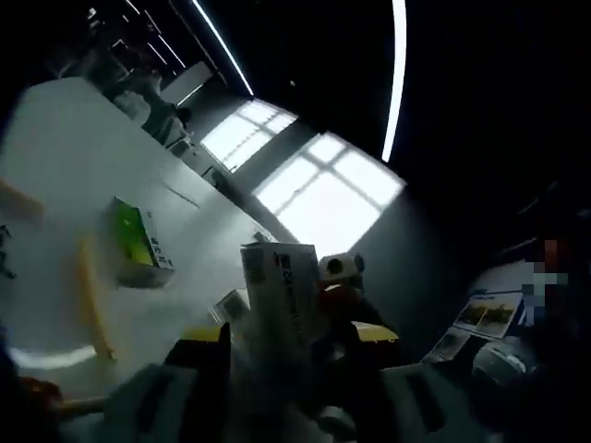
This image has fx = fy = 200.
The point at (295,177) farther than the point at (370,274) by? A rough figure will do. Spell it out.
forty-seven centimetres
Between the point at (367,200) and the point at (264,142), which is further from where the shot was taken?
the point at (264,142)
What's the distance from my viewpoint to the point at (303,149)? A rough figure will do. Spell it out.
two hundred sixty-three centimetres
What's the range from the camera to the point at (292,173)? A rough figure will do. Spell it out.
two hundred fifty-three centimetres
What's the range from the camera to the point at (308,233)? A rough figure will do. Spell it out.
two hundred twenty-eight centimetres
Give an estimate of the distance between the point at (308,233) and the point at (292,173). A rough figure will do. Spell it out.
eighty-seven centimetres
